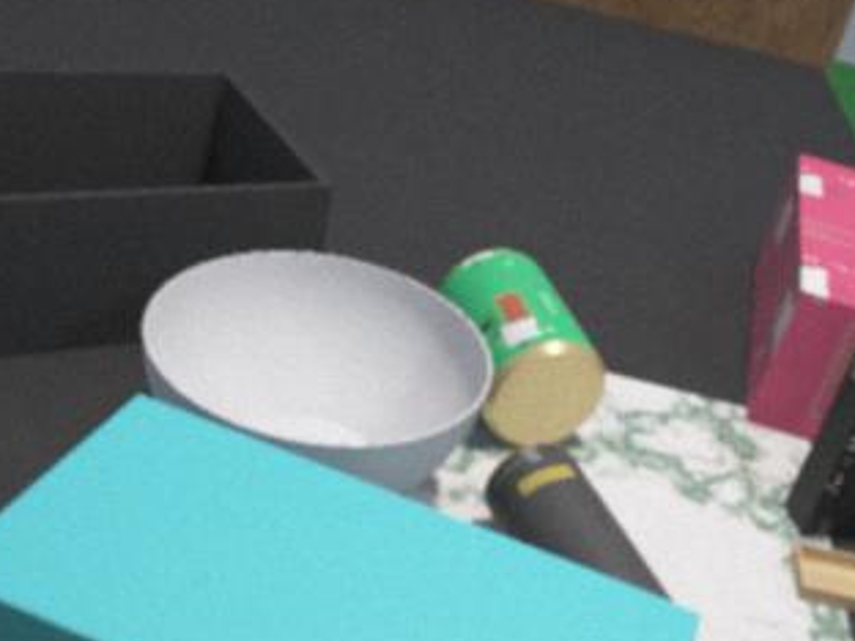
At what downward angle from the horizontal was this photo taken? 31°
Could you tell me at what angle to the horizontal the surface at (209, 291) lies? 80°
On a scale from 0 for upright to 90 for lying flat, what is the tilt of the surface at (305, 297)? 16°
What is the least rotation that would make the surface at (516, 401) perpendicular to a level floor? 0°
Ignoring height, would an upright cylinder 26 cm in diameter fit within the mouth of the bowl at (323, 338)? No
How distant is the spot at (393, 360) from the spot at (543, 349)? 9 cm
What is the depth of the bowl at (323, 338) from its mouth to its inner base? 8 cm
